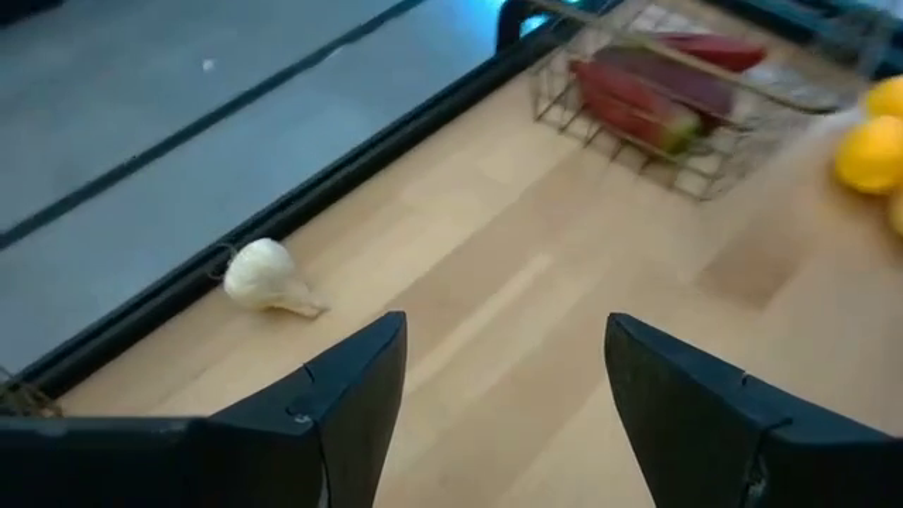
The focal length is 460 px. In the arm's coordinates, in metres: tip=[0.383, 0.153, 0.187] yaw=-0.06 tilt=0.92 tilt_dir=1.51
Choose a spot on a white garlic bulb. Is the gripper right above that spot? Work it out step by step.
White garlic bulb: pixel (264, 277)
Where the gripper would land: (476, 465)
Offset right in the picture ≈ -0.137 m
Offset up in the picture ≈ 0.108 m
Picture right, in the arm's axes = (cos(yaw), sin(yaw)) = (cos(-0.06), sin(-0.06)) = (0.998, -0.060)
Picture up, in the arm's axes = (-sin(yaw), cos(yaw)) = (0.060, 0.998)
Move = offset right × picture right + offset up × picture up = -0.137 × (0.998, -0.060) + 0.108 × (0.060, 0.998) = (-0.130, 0.116) m
Target = tip + move = (0.383, 0.153) + (-0.130, 0.116) = (0.253, 0.269) m
Length of the move = √((-0.130)² + 0.116²) = 0.174 m
Lined up (within 0.02 m)? 0.174 ≥ 0.02, so no
